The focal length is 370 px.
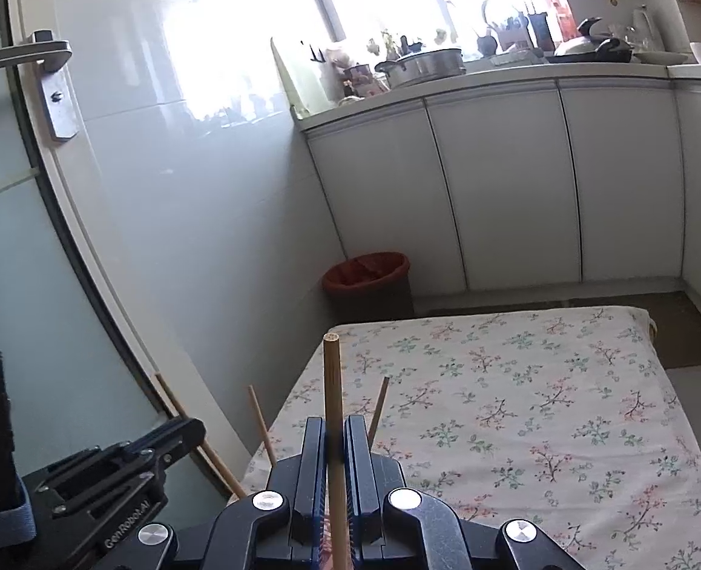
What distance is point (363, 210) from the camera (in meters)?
1.20

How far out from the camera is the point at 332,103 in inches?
52.39

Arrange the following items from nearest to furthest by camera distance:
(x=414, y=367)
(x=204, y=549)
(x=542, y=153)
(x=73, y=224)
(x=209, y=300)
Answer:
(x=204, y=549) < (x=73, y=224) < (x=414, y=367) < (x=209, y=300) < (x=542, y=153)

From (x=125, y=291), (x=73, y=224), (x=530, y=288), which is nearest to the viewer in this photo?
(x=73, y=224)

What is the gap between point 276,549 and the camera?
2.45 inches

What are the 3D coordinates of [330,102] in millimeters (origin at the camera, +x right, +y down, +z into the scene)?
(-68, -700, 1308)

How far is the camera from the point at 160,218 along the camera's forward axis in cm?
61.1

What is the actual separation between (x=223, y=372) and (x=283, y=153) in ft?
2.10

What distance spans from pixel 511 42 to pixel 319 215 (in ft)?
3.59

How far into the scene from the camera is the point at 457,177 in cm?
105.3

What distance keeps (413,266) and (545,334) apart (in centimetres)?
70.6

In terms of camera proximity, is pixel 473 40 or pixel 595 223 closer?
pixel 595 223

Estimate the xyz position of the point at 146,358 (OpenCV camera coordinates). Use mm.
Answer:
(-259, 87, 419)

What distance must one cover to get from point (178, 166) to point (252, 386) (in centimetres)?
49.2

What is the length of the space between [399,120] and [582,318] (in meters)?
0.76

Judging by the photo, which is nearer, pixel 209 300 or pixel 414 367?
pixel 414 367

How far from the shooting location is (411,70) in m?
0.97

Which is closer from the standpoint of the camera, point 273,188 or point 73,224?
point 73,224

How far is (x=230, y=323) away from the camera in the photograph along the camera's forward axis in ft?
2.46

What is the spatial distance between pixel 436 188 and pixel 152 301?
0.89 metres

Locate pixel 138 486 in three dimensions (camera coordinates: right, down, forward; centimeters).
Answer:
(-9.6, 8.9, 13.1)

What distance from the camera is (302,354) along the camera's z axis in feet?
3.21

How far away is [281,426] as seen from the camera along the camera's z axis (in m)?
0.55
